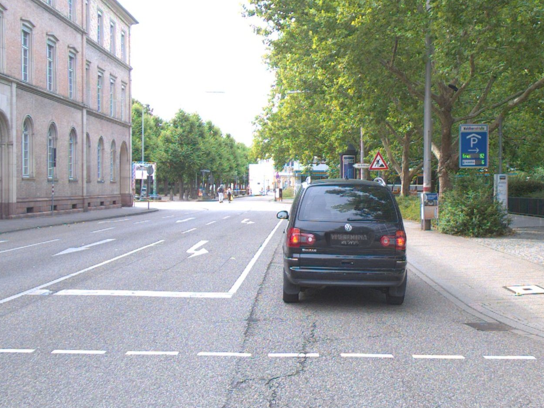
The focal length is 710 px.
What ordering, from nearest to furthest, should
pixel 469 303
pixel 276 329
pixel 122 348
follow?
pixel 122 348 → pixel 276 329 → pixel 469 303

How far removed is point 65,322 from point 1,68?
25517 mm

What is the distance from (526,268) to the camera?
1386 centimetres

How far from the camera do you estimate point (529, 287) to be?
37.4 ft

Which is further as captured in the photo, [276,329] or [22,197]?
[22,197]

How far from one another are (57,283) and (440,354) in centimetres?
721

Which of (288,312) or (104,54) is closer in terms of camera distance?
(288,312)

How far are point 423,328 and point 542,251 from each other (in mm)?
9623

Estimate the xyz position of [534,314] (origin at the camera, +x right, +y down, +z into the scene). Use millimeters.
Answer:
(3504, 1408, 9214)

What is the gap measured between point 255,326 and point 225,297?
213cm

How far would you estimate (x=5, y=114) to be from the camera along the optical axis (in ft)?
103

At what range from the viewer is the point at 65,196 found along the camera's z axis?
1549 inches

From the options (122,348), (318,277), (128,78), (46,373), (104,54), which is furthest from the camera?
(128,78)

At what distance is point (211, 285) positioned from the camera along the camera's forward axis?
1186cm

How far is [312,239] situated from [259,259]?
6.96m

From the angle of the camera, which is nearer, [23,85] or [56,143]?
[23,85]

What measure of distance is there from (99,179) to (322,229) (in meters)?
40.1

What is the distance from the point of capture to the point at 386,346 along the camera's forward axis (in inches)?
290

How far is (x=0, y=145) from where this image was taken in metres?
31.9

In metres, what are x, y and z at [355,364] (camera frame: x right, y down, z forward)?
(0.79, 1.44, 6.66)

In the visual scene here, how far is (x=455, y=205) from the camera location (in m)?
23.1

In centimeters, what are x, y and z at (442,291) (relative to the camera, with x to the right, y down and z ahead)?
(280, 138, 1145)

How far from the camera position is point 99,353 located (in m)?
7.20
